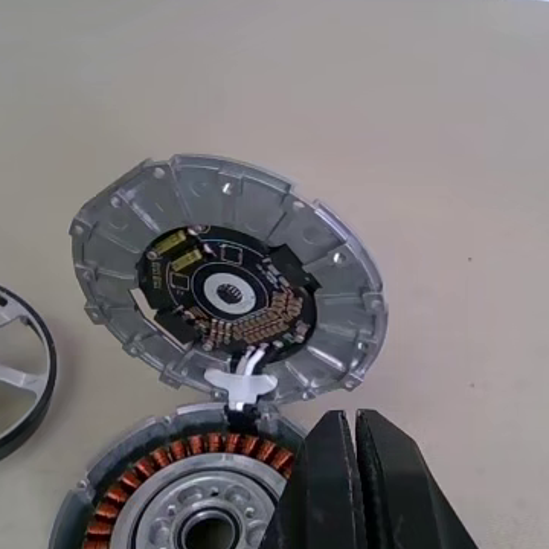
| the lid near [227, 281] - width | 3.6 in |
